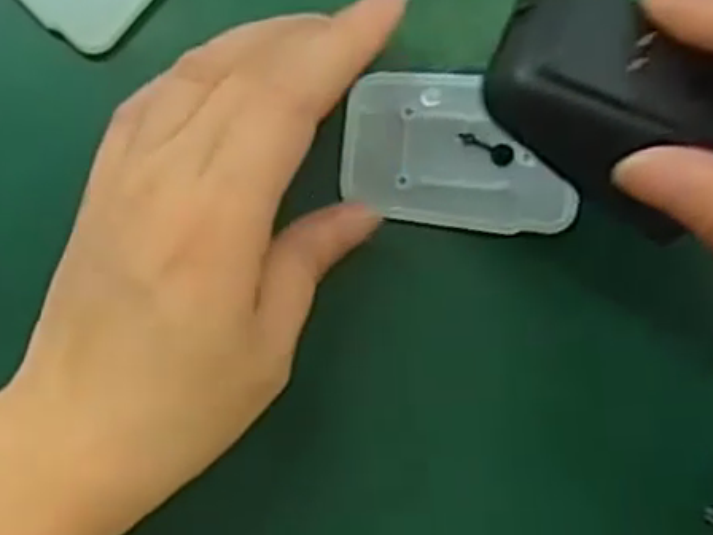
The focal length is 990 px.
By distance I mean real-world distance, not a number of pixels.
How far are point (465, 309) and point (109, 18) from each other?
0.141m

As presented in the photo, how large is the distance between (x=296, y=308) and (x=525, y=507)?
0.360 feet

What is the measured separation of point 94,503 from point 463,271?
0.138 meters

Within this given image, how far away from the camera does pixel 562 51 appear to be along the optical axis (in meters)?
0.239

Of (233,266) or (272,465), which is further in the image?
(272,465)

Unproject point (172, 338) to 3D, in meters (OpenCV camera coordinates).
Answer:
(-0.043, 0.017, 0.230)

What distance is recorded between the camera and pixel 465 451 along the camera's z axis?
1.048 ft

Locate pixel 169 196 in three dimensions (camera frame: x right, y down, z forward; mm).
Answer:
(-45, -17, 233)

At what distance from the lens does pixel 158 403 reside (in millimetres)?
236

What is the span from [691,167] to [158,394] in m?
0.132

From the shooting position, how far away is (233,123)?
23.5 cm

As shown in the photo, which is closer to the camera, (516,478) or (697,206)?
(697,206)

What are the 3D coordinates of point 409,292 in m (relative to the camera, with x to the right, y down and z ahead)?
(0.016, 0.008, 0.316)

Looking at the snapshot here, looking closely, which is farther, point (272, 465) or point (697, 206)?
point (272, 465)

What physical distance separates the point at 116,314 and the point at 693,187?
0.438ft

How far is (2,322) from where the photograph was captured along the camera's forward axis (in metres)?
0.289

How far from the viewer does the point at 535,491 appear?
31.8 centimetres

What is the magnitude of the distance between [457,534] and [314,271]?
0.352 feet

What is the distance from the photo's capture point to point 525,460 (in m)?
0.319

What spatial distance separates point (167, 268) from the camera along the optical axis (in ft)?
0.752

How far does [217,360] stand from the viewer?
23.9 centimetres
